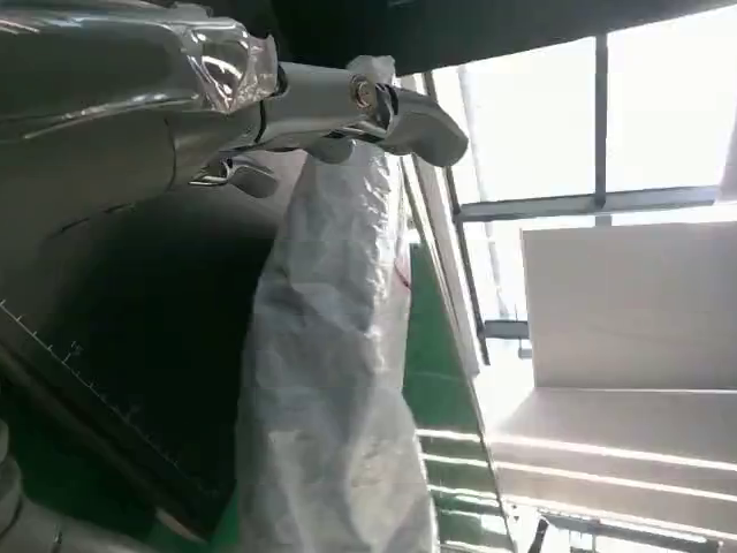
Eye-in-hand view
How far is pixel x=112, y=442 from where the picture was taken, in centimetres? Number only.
21.8
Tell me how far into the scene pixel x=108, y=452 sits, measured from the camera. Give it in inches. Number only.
8.6
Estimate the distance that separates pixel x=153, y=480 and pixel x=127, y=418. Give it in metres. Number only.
0.037
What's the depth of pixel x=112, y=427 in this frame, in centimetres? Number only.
21.7
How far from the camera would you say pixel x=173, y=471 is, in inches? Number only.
9.7
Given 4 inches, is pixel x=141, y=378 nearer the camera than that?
No.
